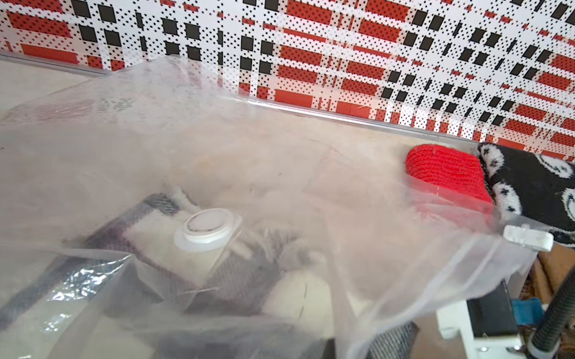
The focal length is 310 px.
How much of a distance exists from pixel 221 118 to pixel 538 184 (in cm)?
49.2

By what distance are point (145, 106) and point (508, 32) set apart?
1.898 feet

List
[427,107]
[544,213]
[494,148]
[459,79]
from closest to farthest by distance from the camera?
[544,213] → [494,148] → [459,79] → [427,107]

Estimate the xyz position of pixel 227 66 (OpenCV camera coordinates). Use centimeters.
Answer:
(-9.5, -17.8, 54.1)

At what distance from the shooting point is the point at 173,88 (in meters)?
0.517

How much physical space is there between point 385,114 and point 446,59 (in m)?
0.142

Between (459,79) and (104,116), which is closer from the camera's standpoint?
(104,116)

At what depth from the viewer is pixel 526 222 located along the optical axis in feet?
1.238

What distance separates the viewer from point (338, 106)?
0.582m

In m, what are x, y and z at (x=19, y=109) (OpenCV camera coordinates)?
(-0.312, -0.079, 0.431)

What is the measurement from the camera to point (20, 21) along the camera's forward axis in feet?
1.651

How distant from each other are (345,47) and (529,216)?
372mm

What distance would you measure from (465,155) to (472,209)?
9.8 cm

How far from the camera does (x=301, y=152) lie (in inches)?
17.95

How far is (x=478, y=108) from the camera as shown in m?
0.562

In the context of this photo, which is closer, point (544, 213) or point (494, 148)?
point (544, 213)

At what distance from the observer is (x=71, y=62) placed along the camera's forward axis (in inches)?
21.31

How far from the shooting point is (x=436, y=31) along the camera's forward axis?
0.475 m

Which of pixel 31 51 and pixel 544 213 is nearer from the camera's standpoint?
pixel 544 213

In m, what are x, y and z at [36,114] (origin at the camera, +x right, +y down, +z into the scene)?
(-0.296, -0.074, 0.431)

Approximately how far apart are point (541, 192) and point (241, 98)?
1.642 feet

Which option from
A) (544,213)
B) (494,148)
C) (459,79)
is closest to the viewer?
(544,213)

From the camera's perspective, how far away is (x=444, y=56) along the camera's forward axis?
19.75 inches
